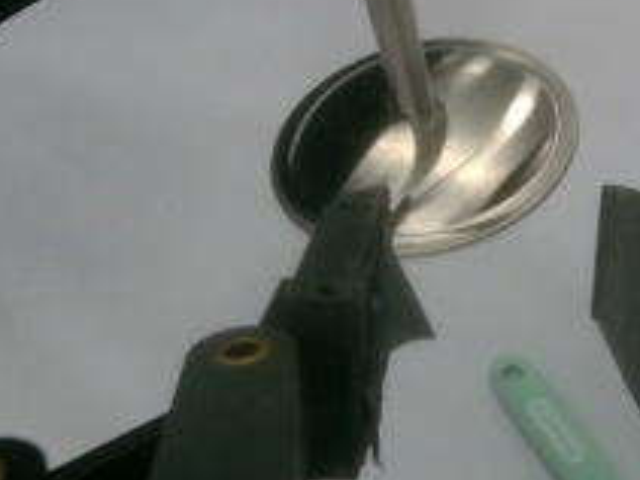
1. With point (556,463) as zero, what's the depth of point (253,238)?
Approximately 10.7 centimeters.
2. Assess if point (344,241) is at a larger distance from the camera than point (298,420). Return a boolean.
true
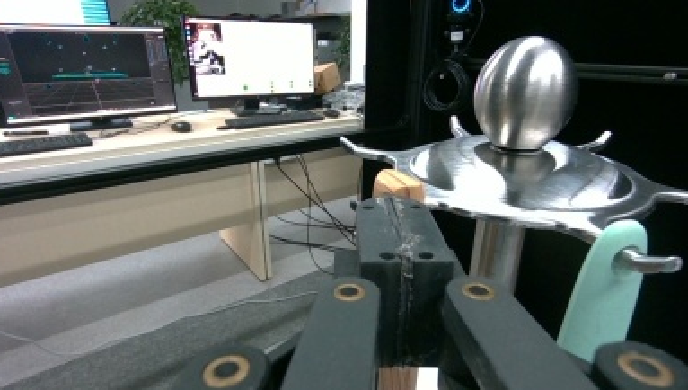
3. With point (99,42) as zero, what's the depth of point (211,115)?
Approximately 35.1 centimeters.
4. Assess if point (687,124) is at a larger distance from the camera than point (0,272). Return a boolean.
false
